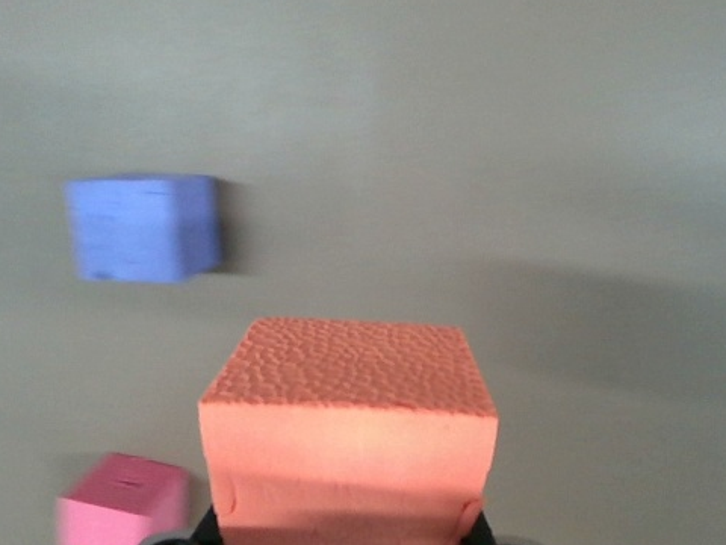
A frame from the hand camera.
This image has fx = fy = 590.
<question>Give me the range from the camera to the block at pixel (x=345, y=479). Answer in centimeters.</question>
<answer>Looks like 11.4 centimeters.</answer>
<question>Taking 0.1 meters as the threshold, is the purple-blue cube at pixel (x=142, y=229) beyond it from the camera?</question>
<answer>yes</answer>
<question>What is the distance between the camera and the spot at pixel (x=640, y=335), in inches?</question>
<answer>Maybe 14.4 inches.</answer>
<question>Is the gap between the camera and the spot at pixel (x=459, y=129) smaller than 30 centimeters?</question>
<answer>no</answer>
